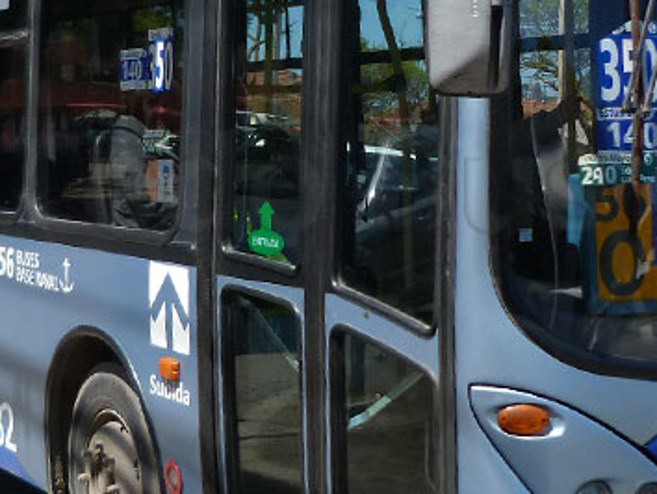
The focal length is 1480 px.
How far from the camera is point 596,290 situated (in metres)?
3.79

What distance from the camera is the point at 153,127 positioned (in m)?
5.43

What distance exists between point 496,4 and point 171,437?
7.87 ft

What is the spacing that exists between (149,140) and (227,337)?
928mm

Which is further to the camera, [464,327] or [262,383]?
[262,383]

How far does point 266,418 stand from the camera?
475cm

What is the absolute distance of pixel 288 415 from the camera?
461 cm

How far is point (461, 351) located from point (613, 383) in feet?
1.30

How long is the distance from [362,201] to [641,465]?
1081 mm

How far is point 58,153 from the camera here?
618cm

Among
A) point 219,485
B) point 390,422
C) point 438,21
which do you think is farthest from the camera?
point 219,485

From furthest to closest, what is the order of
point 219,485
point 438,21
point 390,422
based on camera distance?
point 219,485 → point 390,422 → point 438,21

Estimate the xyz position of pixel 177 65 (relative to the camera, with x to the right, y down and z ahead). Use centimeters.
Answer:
(-54, -64, 525)

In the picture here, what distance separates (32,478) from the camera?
21.4 ft

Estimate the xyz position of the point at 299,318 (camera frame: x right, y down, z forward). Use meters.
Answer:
(-0.09, 0.21, 4.50)

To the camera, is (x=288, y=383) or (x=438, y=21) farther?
(x=288, y=383)

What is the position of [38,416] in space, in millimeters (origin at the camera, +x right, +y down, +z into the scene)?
(-1225, 715, 6377)

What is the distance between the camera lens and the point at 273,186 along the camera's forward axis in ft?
15.3

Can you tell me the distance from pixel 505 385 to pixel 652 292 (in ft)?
1.54

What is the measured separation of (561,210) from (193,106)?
172 centimetres

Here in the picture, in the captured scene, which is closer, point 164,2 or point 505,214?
point 505,214

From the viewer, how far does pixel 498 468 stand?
12.3ft

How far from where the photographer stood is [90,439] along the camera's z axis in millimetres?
5996
